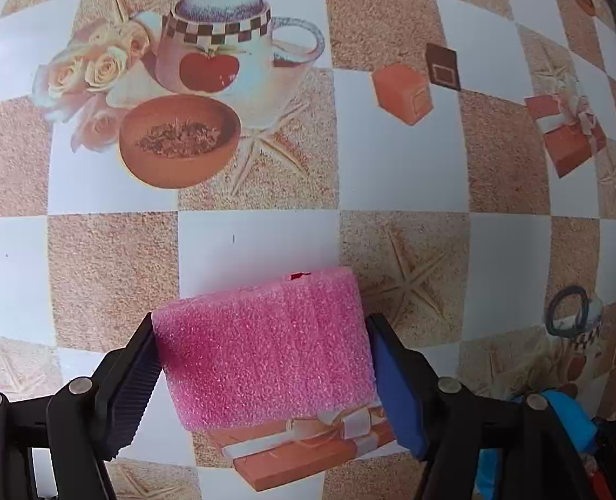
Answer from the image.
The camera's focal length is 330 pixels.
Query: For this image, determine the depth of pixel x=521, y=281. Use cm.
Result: 15.7 cm
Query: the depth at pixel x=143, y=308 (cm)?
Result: 12.7 cm
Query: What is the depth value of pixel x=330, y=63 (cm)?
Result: 13.2 cm
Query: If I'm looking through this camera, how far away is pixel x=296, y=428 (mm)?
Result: 142 mm
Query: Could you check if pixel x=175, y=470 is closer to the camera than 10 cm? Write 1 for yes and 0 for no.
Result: 0
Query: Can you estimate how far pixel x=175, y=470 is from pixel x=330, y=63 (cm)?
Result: 21.4 cm
